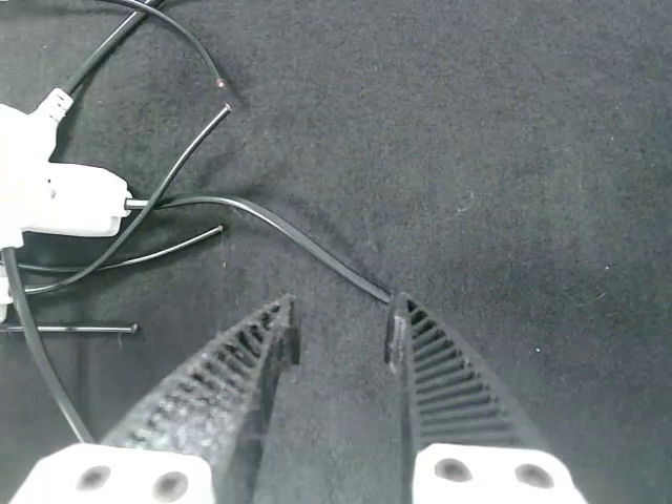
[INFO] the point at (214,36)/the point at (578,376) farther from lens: The point at (214,36).
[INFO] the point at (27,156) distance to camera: 0.211 meters.
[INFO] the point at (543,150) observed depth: 0.200 meters.
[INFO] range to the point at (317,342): 0.198 meters.
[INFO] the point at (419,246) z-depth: 0.200 meters.
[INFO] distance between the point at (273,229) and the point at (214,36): 0.103 meters.
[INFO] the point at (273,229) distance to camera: 0.210 meters.
